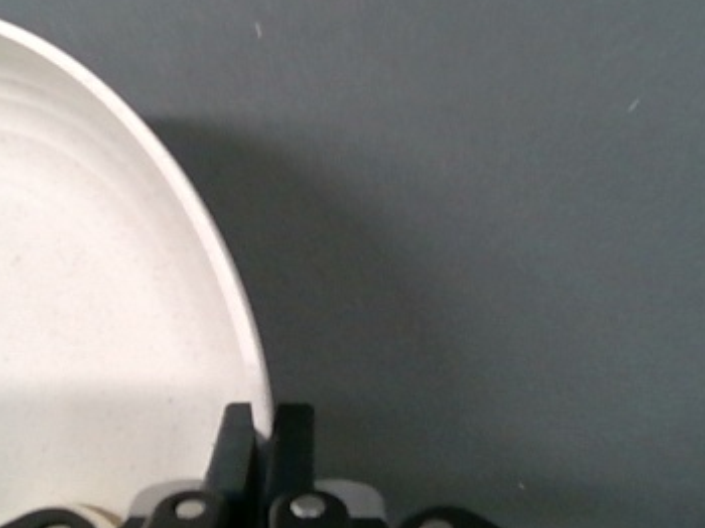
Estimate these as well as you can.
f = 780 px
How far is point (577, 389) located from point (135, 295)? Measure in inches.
About 4.7 in.
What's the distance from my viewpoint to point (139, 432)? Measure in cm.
About 17.3 cm.
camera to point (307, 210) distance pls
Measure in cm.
About 22.2 cm.
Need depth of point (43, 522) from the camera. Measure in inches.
About 4.5 in.
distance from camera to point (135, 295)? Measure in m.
About 0.171 m.
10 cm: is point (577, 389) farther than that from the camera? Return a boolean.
True
